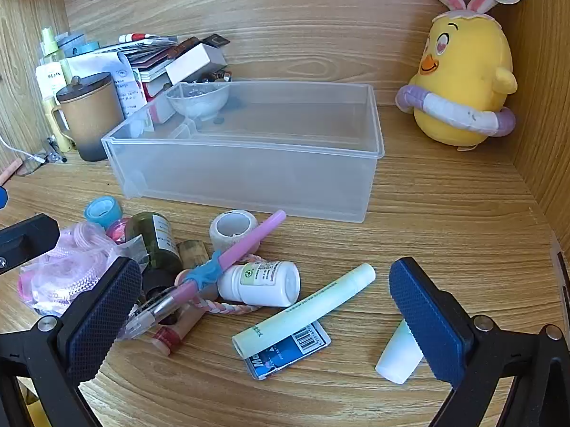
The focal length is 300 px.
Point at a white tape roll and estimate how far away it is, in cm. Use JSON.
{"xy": [232, 230], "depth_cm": 23.1}
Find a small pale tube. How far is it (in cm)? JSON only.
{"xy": [399, 352], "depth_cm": 13.7}
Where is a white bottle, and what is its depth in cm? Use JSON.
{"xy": [263, 283], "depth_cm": 16.9}
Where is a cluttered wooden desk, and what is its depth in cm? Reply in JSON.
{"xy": [461, 205], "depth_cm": 24.5}
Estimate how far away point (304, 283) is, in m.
0.20
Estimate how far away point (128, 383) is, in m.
0.14
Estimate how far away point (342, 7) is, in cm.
37.5
